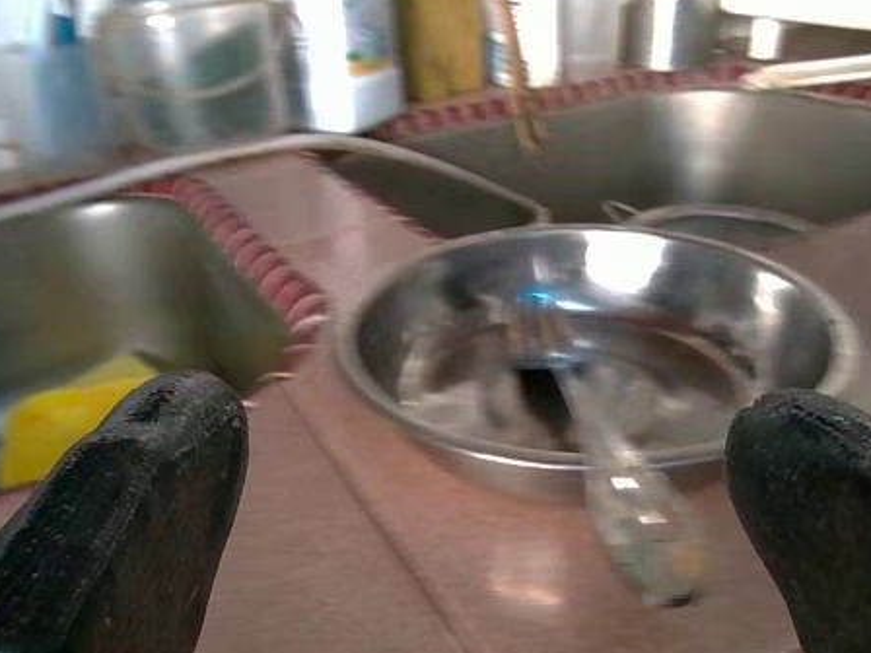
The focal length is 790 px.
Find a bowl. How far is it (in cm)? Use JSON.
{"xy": [693, 325], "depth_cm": 26.4}
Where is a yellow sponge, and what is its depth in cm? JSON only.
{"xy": [49, 422], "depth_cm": 44.3}
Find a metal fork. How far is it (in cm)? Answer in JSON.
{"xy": [646, 525], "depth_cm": 17.8}
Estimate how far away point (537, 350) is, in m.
0.267
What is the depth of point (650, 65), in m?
0.700
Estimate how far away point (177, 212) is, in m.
0.486
